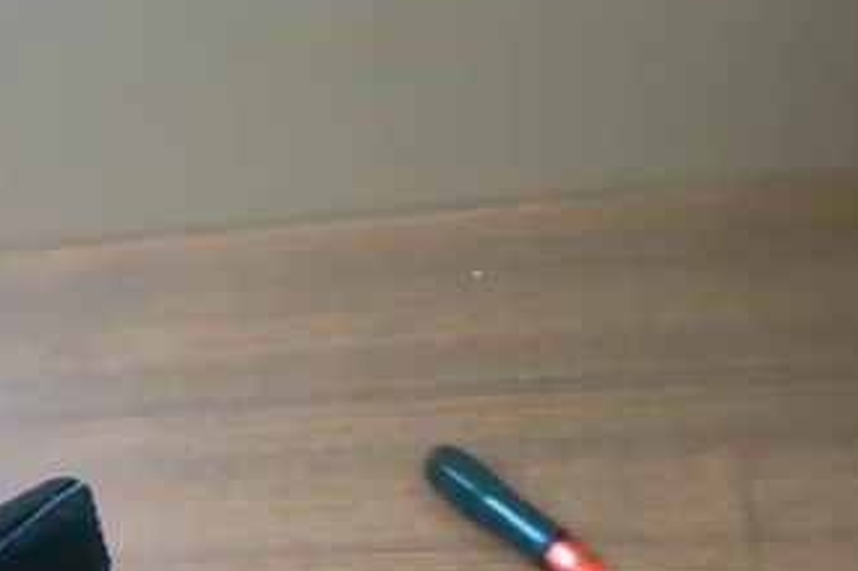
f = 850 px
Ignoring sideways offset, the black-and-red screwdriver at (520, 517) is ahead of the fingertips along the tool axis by 7.1 in.
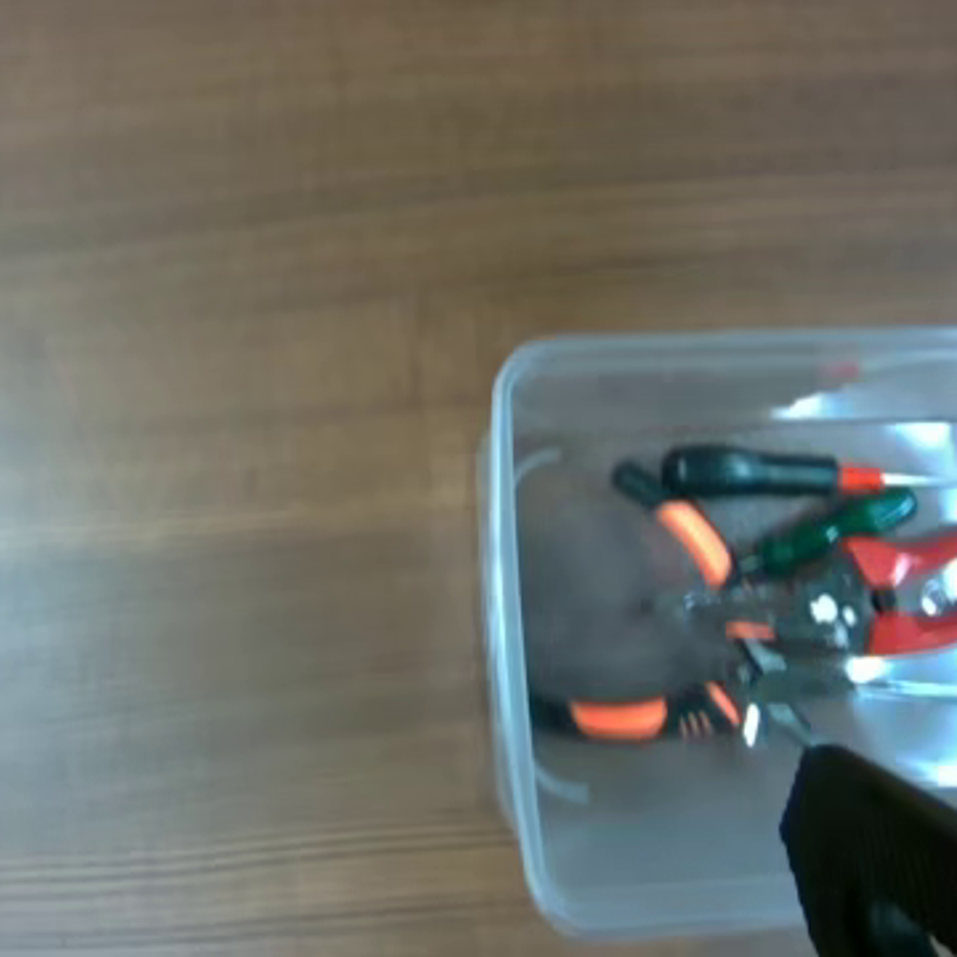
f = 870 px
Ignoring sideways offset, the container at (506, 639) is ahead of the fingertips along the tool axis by 6.0 in.
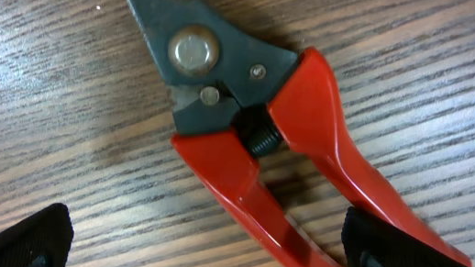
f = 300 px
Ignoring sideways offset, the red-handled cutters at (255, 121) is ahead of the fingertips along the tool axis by 0.4 in.
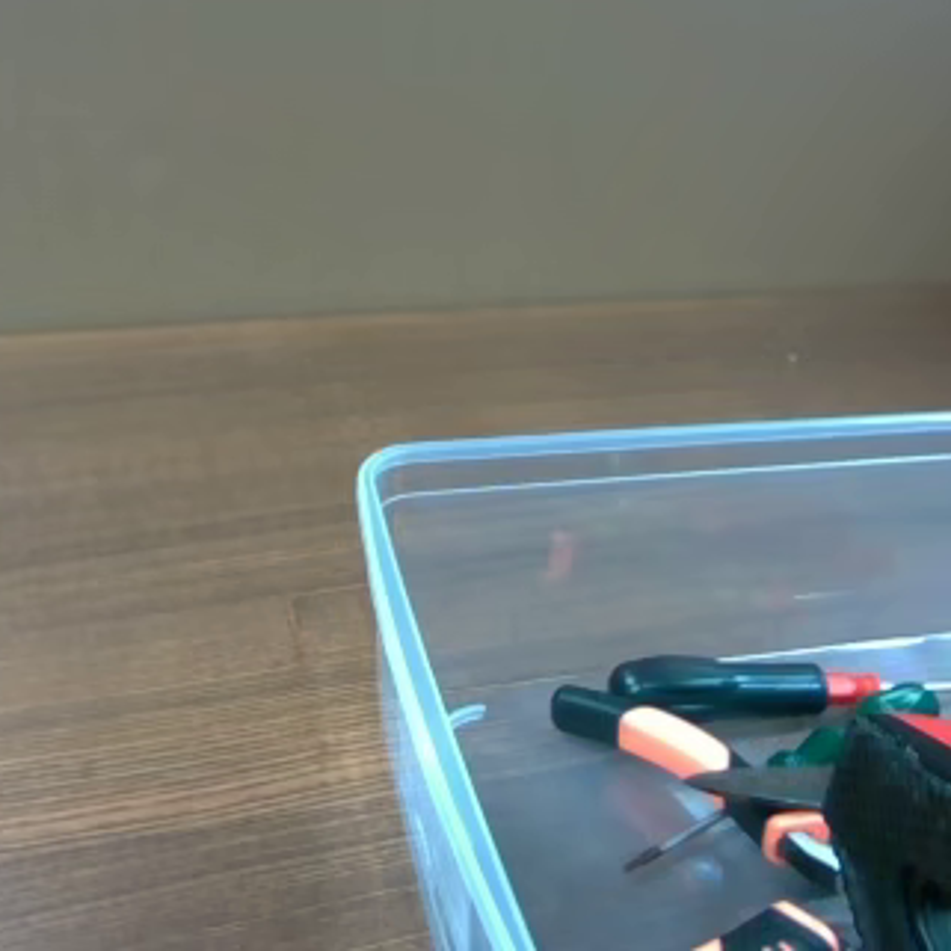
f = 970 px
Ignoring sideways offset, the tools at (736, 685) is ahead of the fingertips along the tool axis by 7.3 in.
